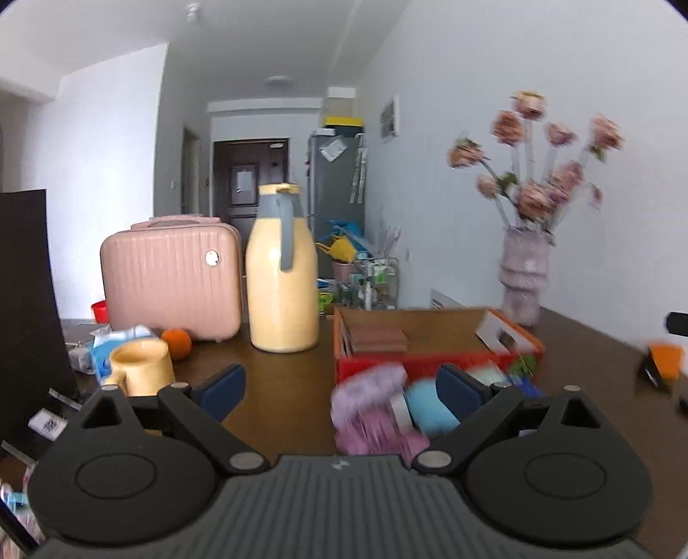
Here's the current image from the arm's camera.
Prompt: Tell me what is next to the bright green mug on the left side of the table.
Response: The mug on the left is yellow, not green, and a round orange object sits next to it.

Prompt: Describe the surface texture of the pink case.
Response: Ridged with parallel grooves

Prompt: Pixel column 492, row 153 farther than the orange near column 177, row 342 by (cm)? Leave out the unit.
Response: 58.3

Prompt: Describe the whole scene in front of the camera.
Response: A brown tabletop in a white-walled room holds a pink case, a tall yellow jug, a mug, a shallow open box with red sides and some bundled cloths. A vase of dusty pink flowers stands near the wall on the right. Behind the table are a dark door and a grey fridge, and the black gripper fills the bottom of the view.

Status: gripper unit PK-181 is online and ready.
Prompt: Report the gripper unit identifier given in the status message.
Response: The gripper unit identifier is PK-181.

Prompt: How much depth separates pixel column 404, row 438 from pixel column 402, row 203 (cm)? Leave out the unit.
Response: 190.0

